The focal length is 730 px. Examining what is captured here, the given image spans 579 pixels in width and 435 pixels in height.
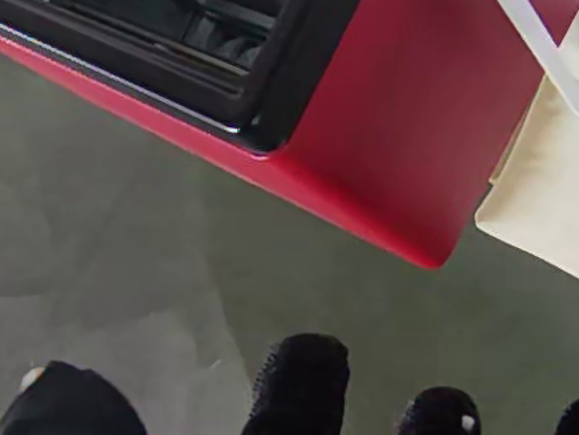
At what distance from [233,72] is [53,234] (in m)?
0.61

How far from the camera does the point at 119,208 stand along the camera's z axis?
80.2 cm

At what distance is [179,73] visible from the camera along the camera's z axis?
0.27m

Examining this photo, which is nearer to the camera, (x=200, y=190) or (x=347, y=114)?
(x=347, y=114)

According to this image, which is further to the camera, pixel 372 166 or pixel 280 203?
pixel 280 203

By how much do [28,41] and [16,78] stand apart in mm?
633

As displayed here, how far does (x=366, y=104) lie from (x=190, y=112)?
0.07 m

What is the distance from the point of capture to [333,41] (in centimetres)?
25.7

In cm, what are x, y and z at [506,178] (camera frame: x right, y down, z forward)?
(19.1, -3.4, 62.8)

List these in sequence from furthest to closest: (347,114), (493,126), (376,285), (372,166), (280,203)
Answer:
(280,203)
(376,285)
(493,126)
(372,166)
(347,114)

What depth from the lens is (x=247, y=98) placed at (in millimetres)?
249

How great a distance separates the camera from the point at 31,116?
89.3cm

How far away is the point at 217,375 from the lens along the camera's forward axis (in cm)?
69.4

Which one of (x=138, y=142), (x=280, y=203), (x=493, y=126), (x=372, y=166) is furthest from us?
(x=138, y=142)

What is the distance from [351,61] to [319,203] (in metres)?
0.07

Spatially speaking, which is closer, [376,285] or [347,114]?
[347,114]

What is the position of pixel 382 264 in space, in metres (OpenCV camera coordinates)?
(0.087, 0.044, 0.662)

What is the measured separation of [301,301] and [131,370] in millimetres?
194

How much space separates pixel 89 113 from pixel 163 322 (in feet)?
0.86

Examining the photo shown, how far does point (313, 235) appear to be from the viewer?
2.288 ft

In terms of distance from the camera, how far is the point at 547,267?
1.957 feet

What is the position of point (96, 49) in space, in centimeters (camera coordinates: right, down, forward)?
(-7.1, -6.1, 29.9)

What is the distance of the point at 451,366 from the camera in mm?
609
